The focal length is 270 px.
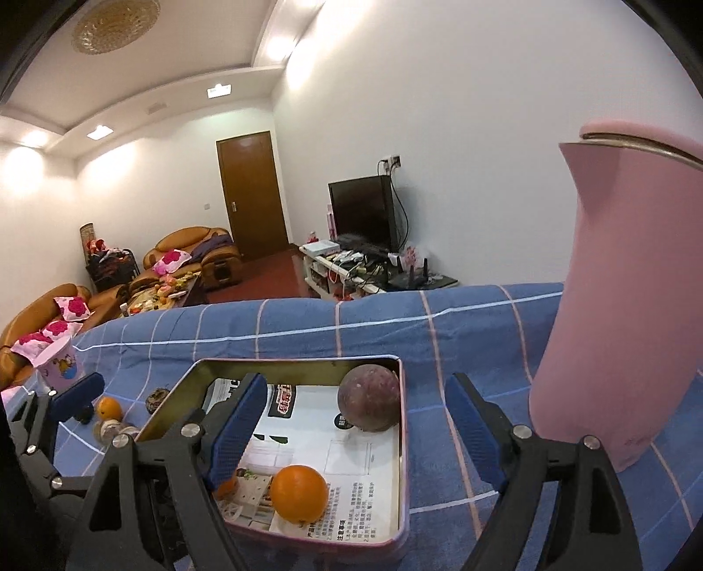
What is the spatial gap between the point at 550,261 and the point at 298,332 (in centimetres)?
97.7

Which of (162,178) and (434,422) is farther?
(162,178)

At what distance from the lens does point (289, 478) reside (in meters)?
0.136

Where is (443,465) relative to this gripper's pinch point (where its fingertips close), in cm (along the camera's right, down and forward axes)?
(6.3, 8.0, 3.1)

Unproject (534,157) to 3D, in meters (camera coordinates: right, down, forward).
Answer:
(0.659, -0.527, 0.715)

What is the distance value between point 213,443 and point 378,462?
0.140 meters

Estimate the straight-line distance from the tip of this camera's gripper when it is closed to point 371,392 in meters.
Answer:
0.063

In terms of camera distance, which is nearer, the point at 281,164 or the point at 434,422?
the point at 434,422

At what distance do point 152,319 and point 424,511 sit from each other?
41.3 cm

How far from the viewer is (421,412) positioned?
0.211m

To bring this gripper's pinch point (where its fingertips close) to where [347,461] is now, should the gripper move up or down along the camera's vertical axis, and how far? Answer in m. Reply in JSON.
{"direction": "down", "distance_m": 0.081}

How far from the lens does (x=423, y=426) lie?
19.7 centimetres

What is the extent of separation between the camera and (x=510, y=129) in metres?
0.751

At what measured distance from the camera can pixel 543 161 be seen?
0.690 metres

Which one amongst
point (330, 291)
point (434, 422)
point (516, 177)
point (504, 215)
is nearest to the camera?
point (434, 422)

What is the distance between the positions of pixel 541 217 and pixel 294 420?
103.0cm

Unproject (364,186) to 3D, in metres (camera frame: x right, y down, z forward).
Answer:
(0.066, -0.717, 1.570)

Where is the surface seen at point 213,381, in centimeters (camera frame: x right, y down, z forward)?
(-15.1, 8.5, 25.3)

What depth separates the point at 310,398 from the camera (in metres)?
0.236

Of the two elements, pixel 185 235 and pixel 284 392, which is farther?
pixel 185 235

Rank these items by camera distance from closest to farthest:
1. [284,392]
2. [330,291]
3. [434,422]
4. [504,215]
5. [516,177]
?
1. [434,422]
2. [284,392]
3. [516,177]
4. [504,215]
5. [330,291]

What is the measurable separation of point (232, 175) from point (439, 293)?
439.8 centimetres

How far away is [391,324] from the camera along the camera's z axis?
0.844ft

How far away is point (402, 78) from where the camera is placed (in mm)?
1106

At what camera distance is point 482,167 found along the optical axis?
3.124 ft

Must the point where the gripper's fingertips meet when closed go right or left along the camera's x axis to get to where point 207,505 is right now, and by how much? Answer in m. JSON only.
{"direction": "left", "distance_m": 0.036}

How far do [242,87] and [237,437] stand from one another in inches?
180.99
